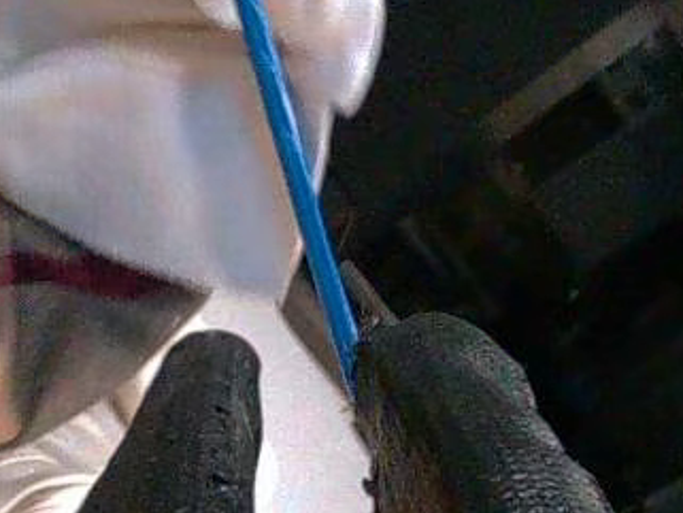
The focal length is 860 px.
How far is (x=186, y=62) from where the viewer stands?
0.158 meters

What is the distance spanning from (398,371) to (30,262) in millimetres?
119

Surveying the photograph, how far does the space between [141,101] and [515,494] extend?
0.390 feet

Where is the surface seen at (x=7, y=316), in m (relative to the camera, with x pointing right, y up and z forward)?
(-0.070, -0.013, 0.172)

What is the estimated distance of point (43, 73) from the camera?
0.539 ft

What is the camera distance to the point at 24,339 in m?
0.173

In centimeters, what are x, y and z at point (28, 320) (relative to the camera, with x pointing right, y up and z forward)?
(-6.7, -1.4, 17.5)

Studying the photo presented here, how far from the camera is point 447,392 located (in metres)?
0.079

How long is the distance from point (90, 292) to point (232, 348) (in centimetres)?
9.7

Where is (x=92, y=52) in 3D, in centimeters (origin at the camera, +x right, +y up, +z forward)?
(-4.9, 4.0, 16.3)

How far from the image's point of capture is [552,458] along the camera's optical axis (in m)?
0.071

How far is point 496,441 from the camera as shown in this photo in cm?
7.1

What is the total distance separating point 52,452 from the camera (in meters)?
0.188

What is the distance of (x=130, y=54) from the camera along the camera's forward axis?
0.528ft

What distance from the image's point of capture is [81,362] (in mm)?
179
